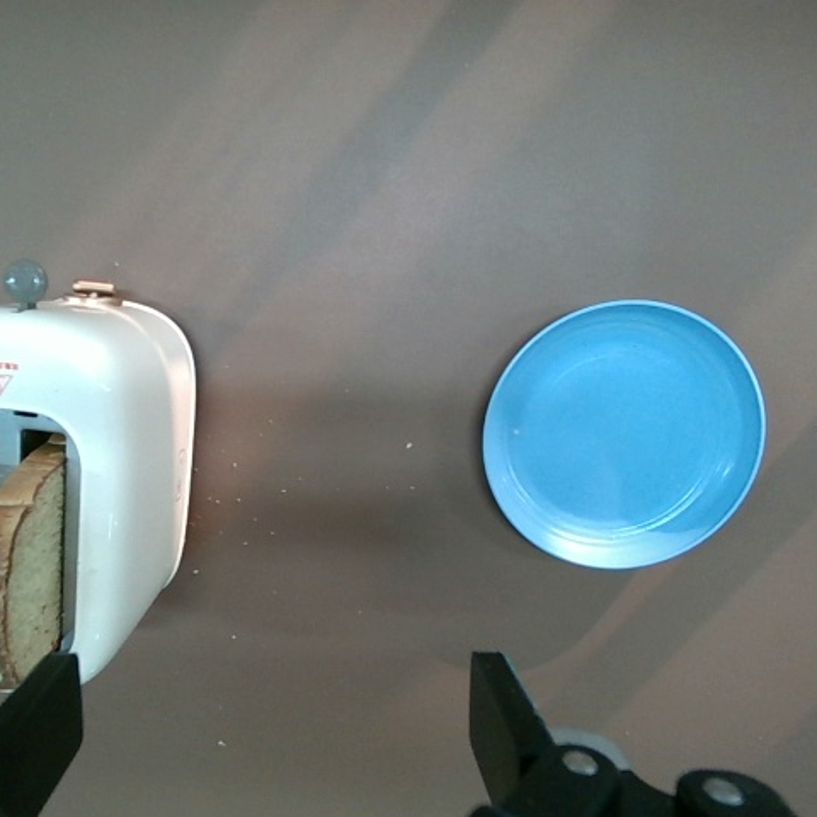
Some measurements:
Input: How far away from the viewer does the blue plate sit?
Output: About 19.5 in
Input: Compute the norm of the vector from the blue plate at (x=623, y=441) to the toaster at (x=89, y=366).
Output: About 15.1 in
Input: More than 6.1 in wide: is that true of the blue plate?
Output: Yes
